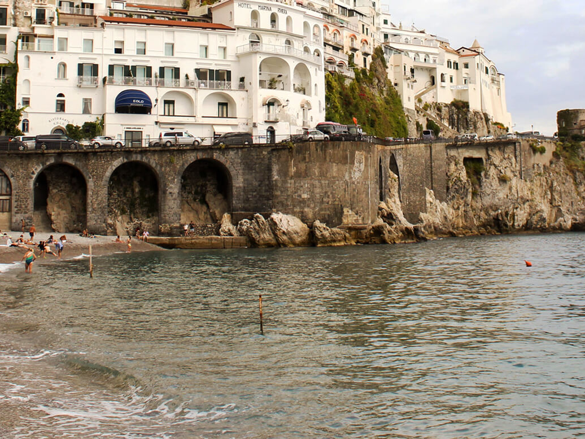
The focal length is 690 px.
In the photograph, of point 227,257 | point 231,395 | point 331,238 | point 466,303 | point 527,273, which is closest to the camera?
point 231,395

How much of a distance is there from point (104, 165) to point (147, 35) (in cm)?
1165

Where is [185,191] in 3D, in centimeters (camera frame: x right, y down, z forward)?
(-762, -200, 5120)

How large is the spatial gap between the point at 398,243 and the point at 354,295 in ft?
97.2

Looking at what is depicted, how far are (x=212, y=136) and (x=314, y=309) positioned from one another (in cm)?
3595

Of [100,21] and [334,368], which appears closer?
[334,368]

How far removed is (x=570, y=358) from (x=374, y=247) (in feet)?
110

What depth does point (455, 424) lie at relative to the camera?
347 inches

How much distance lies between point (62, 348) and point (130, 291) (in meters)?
9.60

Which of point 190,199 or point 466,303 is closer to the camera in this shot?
point 466,303

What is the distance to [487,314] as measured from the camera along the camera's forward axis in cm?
1755

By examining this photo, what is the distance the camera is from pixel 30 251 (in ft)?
101

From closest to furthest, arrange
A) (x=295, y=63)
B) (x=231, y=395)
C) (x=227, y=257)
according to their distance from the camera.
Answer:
(x=231, y=395) → (x=227, y=257) → (x=295, y=63)

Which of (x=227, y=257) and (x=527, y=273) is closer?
(x=527, y=273)

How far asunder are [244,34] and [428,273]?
33607 millimetres

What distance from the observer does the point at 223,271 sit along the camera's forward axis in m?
30.6

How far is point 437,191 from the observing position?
63.3 metres

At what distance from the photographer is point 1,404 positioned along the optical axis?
391 inches

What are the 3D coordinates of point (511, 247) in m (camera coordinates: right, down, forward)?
(15.06, 1.95, 46.16)

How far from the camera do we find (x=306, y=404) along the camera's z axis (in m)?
9.89

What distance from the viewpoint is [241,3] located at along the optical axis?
57196 mm

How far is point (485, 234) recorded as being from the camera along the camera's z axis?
6774 centimetres

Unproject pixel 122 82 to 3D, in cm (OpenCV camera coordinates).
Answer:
(-1210, -990, 5168)
